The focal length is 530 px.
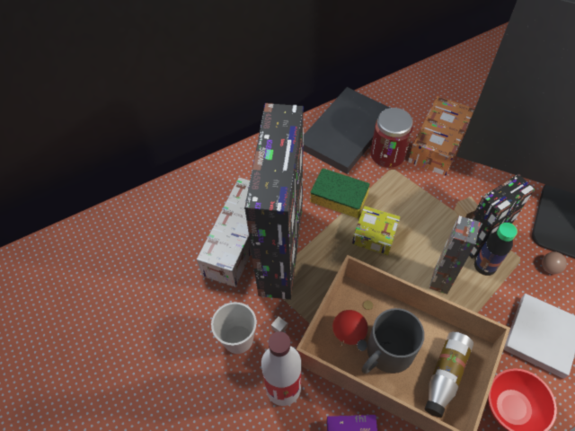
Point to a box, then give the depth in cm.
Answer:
[276, 199], 76.0 cm

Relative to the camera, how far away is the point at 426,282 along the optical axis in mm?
1019

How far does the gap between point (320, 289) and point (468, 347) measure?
0.282 m

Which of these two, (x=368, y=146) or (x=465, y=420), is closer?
(x=465, y=420)

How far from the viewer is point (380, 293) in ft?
3.298

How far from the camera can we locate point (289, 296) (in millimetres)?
993

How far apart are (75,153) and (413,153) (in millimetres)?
714

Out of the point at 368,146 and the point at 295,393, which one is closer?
the point at 295,393

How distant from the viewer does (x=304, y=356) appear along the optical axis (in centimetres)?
88.1

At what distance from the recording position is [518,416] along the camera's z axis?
2.888 feet

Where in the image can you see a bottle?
(448,373)

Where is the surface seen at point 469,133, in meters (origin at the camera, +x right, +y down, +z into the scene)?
(0.345, -0.156, 1.007)

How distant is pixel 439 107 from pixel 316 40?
1.047 feet

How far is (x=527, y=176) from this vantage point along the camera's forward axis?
3.382 feet

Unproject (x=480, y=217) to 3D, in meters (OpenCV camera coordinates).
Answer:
(0.347, 0.004, 0.955)

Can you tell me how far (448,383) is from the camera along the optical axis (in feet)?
2.847

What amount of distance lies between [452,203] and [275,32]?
0.524m

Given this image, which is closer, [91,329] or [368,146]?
[91,329]

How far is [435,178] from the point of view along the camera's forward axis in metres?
1.153
